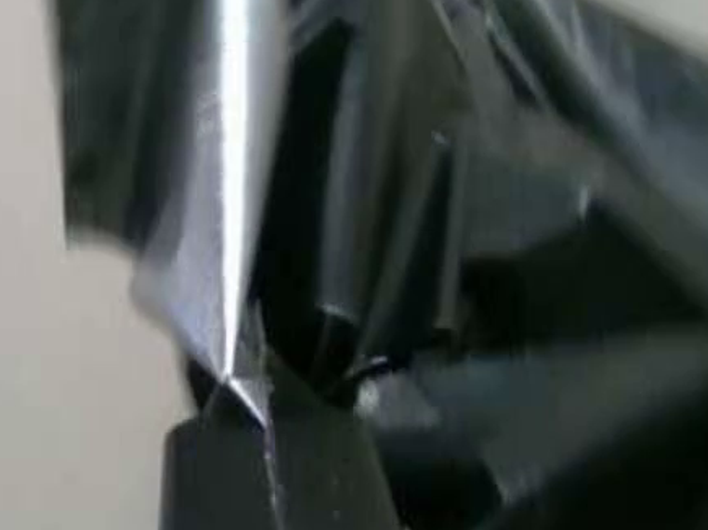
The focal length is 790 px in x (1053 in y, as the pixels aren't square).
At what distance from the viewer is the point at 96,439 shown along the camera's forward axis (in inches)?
16.95

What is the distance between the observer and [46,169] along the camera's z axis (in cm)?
43.3

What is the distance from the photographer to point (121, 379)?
0.420 metres

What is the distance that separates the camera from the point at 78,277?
42.7cm

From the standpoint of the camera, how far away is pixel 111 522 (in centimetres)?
43.1

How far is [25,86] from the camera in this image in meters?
0.434

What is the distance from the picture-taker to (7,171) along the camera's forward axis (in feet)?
1.466

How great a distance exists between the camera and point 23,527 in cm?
46.3
